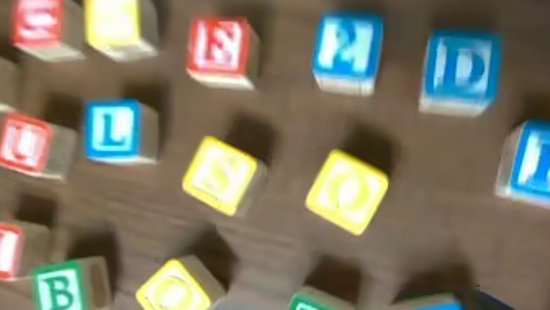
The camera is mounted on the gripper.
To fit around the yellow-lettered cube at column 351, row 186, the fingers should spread 3.0 cm.
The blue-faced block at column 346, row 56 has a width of 3.0 cm.
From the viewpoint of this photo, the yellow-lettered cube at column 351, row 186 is 24.7 cm away.
